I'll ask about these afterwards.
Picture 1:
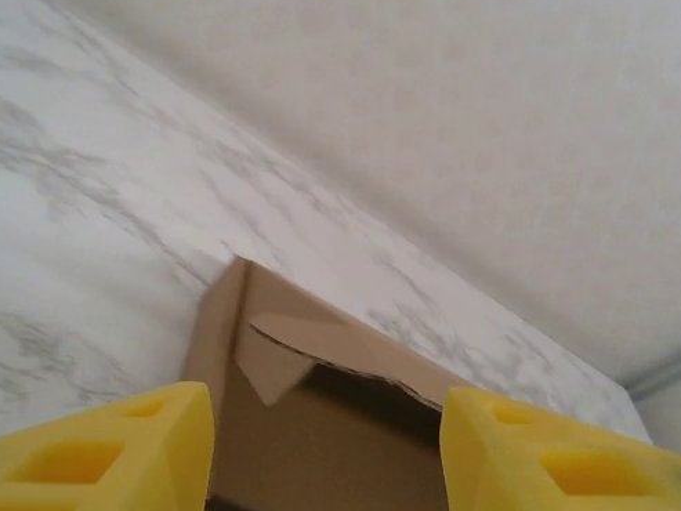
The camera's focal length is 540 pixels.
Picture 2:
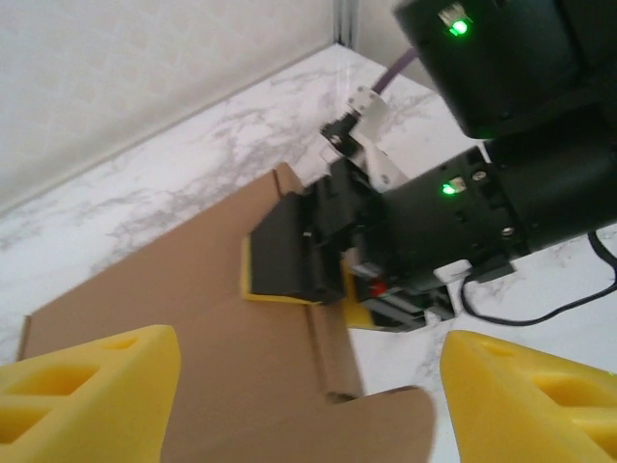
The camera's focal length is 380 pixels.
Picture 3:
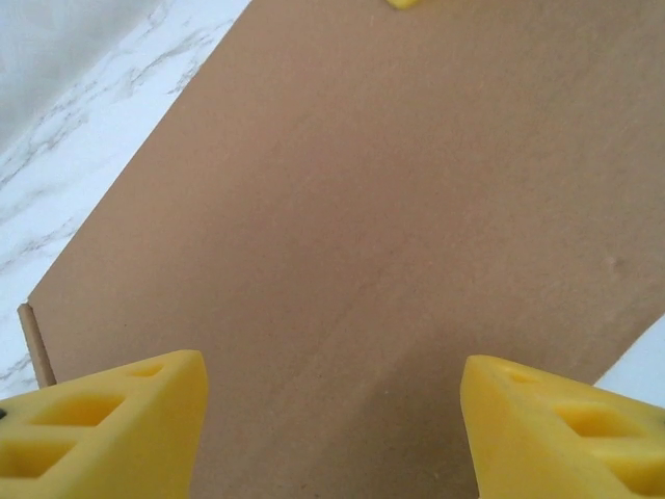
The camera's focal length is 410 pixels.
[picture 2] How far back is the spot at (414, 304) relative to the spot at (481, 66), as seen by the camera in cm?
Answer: 6.9 cm
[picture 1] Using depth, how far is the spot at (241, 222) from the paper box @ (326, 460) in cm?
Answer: 20.8 cm
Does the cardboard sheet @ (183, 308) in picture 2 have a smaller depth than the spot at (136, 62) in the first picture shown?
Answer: Yes
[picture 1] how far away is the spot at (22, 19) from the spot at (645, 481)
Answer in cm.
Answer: 52.2 cm
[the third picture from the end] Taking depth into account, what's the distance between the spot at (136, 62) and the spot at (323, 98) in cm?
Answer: 19.1 cm
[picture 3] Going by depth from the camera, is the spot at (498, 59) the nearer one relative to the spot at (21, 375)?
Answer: Yes
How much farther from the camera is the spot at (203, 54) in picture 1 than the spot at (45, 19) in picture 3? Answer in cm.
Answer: 14.8 cm
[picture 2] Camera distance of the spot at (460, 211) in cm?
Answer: 16.3 cm
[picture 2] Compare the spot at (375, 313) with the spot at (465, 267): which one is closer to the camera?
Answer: The spot at (465, 267)
